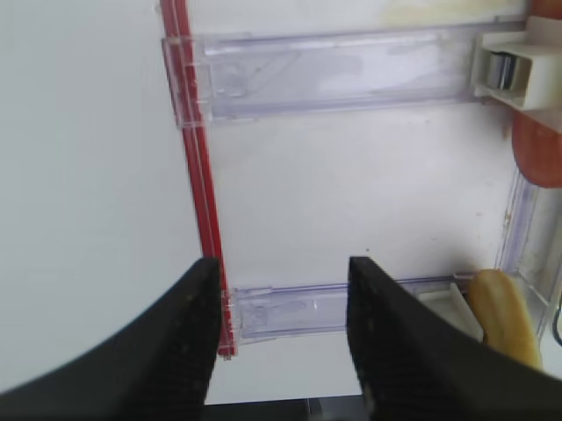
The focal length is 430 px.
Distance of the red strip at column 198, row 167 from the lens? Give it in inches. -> Approximately 8.3 inches
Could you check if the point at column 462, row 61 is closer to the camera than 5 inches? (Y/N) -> N
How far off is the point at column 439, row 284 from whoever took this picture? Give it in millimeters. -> Approximately 250 millimeters
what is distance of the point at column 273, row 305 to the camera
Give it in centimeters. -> Approximately 25.6 centimeters
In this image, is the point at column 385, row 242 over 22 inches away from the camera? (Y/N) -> N
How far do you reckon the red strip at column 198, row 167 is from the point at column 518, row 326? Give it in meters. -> Approximately 0.157 meters
